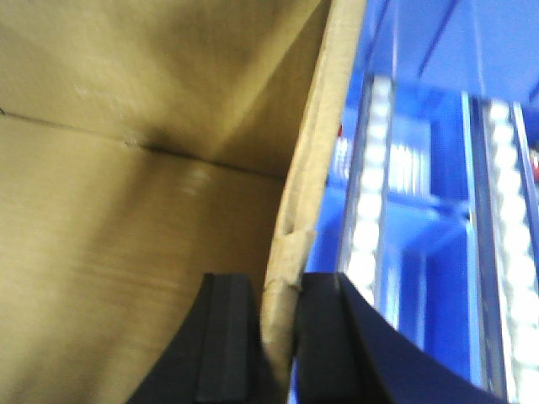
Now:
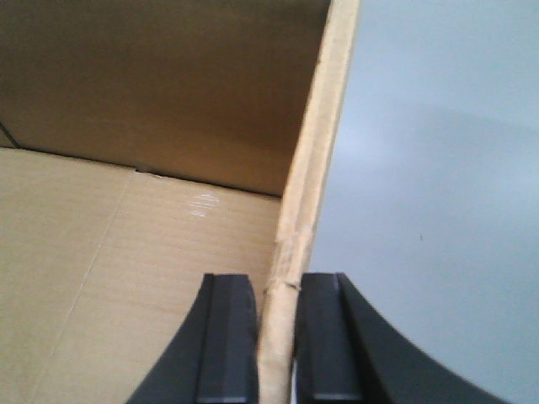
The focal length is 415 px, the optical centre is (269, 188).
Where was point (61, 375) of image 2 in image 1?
[53, 318]
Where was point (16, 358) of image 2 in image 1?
[6, 301]
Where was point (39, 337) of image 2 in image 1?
[28, 281]
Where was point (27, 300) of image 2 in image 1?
[14, 244]
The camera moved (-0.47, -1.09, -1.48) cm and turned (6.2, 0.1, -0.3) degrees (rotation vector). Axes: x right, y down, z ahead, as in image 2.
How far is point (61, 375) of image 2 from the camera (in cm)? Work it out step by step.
In image 1: (53, 318)
Lens distortion: small
Corrected for the turn = (53, 318) rotated by (-6.2, -0.1, 0.3) degrees = (42, 368)
Disparity in x = 42 − 61 = -19 px
Pixels from centre = 42 − 269 = -227 px
Depth = (focal length × move right − pixels from centre × move ahead) / disparity = (415 × (-0.47) − (-227) × (-1.48)) / (-19) = (-195.05 − 335.96) / (-19) = -531.01 / (-19) = 27.9 cm
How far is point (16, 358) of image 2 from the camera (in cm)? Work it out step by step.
In image 1: (6, 301)
Lens distortion: small
Corrected for the turn = (6, 301) rotated by (-6.2, -0.1, 0.3) degrees = (-5, 350)
Disparity in x = -5 − 16 = -21 px
Pixels from centre = -5 − 269 = -274 px
Depth = (focal length × move right − pixels from centre × move ahead) / disparity = (415 × (-0.47) − (-274) × (-1.48)) / (-21) = (-195.05 − 405.52) / (-21) = -600.57 / (-21) = 28.6 cm
